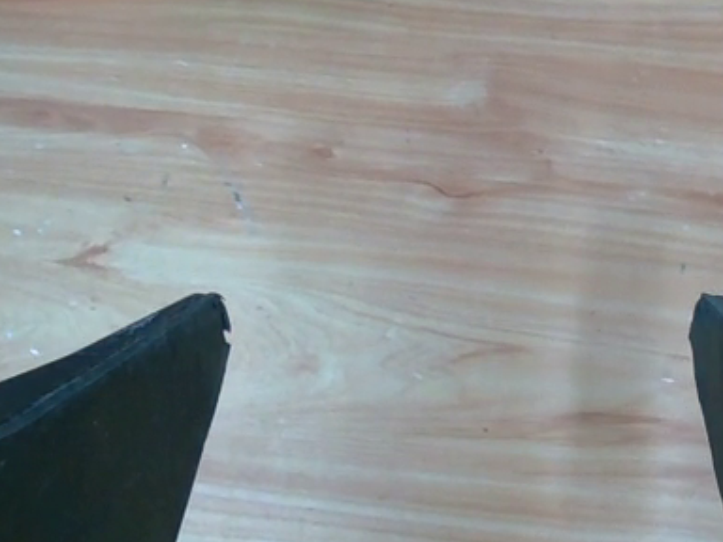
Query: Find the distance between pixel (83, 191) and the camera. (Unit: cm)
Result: 37.9 cm
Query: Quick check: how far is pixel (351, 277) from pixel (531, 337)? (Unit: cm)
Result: 7.9 cm
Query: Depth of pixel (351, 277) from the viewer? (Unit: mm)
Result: 342 mm
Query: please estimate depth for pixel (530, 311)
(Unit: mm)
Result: 321 mm
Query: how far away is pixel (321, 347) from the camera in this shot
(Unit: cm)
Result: 33.9 cm
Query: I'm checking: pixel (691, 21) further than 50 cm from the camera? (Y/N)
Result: N
